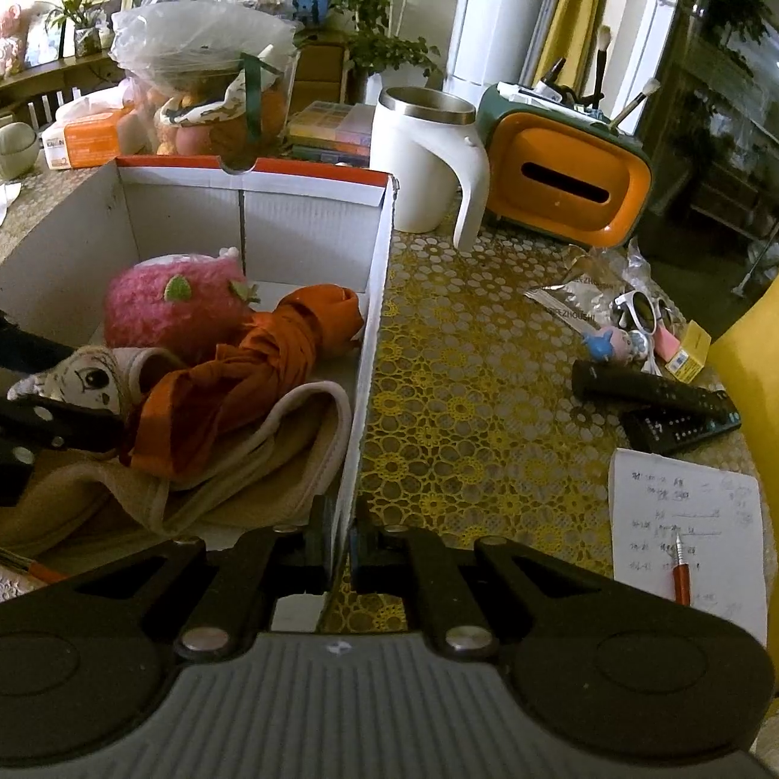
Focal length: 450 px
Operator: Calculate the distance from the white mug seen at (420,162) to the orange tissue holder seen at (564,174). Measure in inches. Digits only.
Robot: 6.1
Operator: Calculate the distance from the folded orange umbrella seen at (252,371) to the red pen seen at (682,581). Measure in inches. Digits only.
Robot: 11.6
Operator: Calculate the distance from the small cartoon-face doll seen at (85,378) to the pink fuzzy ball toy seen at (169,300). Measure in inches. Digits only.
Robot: 2.5
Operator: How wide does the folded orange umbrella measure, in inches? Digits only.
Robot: 1.7
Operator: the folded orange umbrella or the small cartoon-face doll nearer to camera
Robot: small cartoon-face doll
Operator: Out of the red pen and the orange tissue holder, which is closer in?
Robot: red pen
